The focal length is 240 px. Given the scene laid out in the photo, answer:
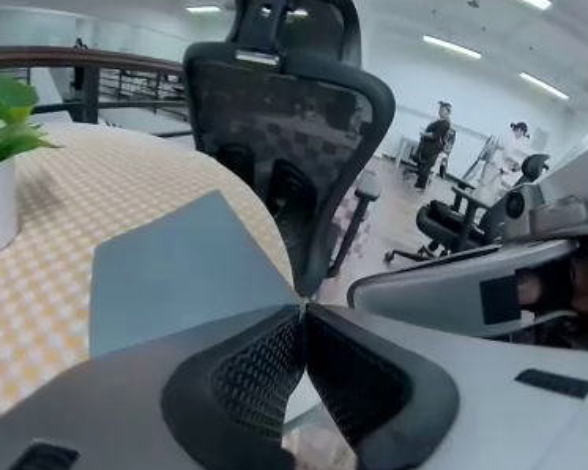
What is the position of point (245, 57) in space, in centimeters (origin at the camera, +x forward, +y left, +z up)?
(35.4, 9.3, 32.0)

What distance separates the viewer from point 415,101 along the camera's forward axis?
174.54 inches

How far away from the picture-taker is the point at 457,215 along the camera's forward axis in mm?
1352

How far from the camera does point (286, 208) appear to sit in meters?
0.624

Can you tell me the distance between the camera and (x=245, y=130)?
0.521m

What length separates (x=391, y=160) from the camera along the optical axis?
496.3 centimetres

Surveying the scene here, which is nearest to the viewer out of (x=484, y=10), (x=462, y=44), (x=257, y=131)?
(x=257, y=131)

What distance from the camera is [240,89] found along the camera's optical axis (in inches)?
17.33

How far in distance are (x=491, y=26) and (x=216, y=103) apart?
5486mm

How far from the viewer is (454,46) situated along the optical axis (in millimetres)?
3375

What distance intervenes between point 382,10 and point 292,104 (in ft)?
18.030

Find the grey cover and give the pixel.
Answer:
(167, 278)

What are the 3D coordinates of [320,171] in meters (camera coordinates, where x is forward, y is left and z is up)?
(0.512, -0.060, 0.141)

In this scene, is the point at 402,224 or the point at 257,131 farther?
the point at 402,224

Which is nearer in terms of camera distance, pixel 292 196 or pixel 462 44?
pixel 292 196

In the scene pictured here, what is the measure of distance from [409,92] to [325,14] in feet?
18.190

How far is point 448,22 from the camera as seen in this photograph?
2996 mm

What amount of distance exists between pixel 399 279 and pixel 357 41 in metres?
0.470
